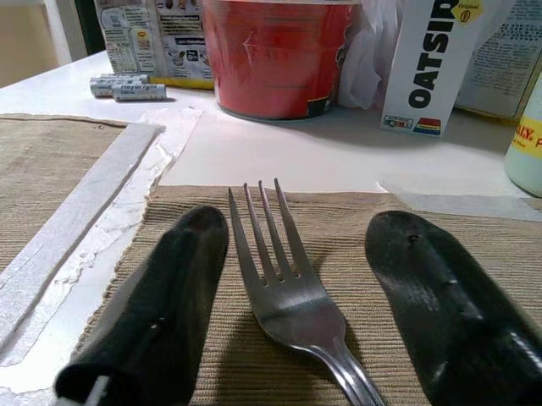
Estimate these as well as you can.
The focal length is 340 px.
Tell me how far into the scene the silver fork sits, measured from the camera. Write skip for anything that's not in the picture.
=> 12.3 centimetres
